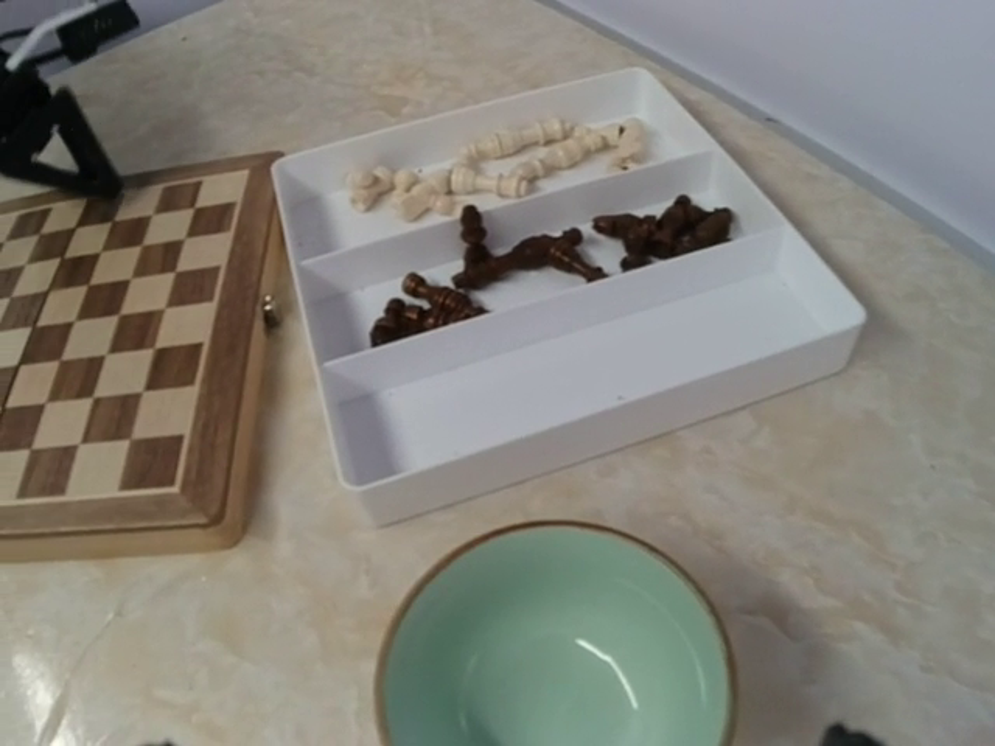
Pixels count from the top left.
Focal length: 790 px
how wide the white tray seen at x=576, y=372 is (cm)?
=> 26.9 centimetres.
Find the real distance, not the image one, between the small metal latch seen at x=271, y=311 and the checked wooden board seen at x=132, y=334. Measure in cm.
=> 8.0 centimetres.
